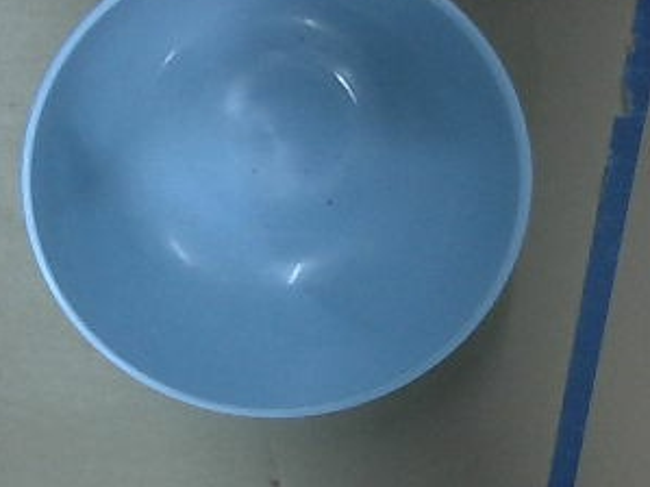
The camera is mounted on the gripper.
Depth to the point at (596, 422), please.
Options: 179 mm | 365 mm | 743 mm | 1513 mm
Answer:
365 mm
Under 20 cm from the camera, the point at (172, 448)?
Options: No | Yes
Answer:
No
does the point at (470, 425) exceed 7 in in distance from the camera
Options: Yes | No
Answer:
Yes
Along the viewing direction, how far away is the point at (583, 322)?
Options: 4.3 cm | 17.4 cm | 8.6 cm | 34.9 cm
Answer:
34.9 cm
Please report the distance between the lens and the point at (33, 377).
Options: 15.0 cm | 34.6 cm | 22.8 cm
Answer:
34.6 cm
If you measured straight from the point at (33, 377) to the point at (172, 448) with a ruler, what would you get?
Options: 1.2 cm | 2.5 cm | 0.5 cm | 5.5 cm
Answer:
5.5 cm
